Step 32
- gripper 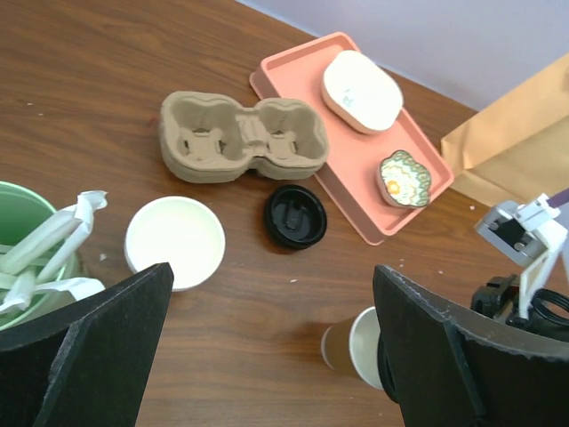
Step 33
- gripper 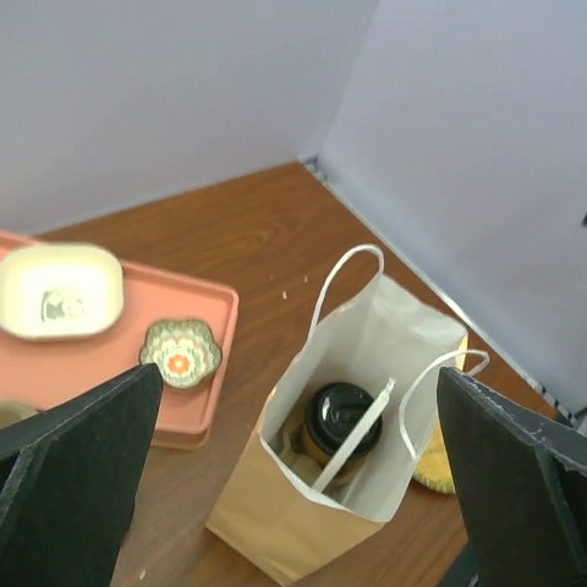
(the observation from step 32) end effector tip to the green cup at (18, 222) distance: 9.5 inches.
